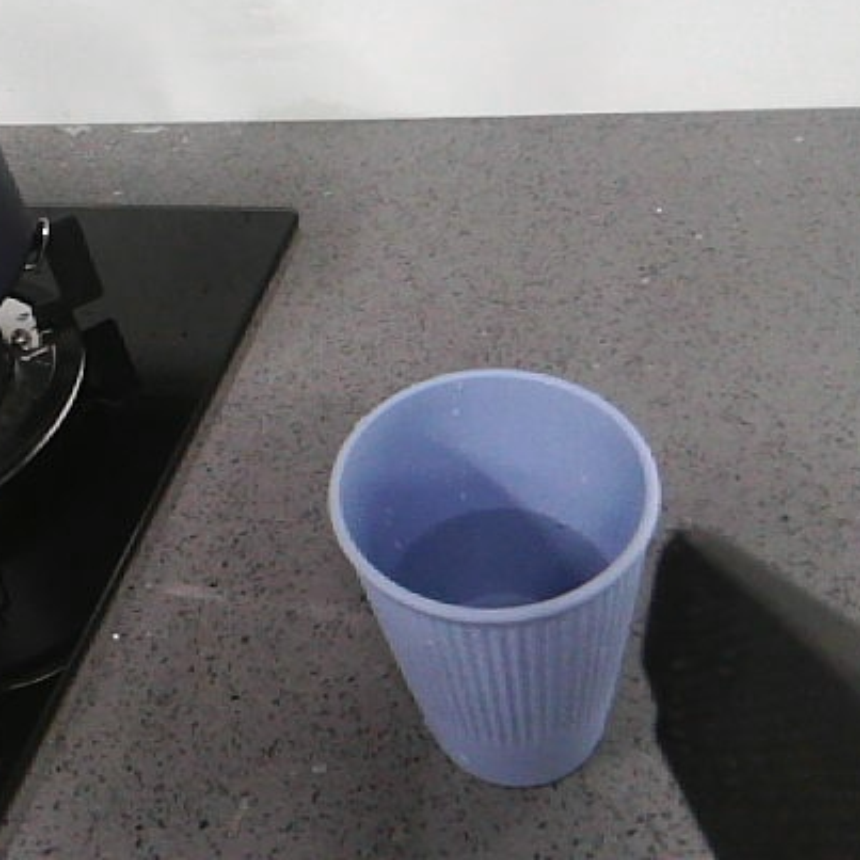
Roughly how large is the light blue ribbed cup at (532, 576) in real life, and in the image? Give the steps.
Real span ~ 11.1 cm
Edge pixels: (437, 379), (604, 724)
Span in the image = sqrt((604 - 437)**2 + (724 - 379)**2) = 383 px
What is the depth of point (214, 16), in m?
0.626
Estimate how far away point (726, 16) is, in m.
0.543
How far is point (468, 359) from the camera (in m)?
0.465
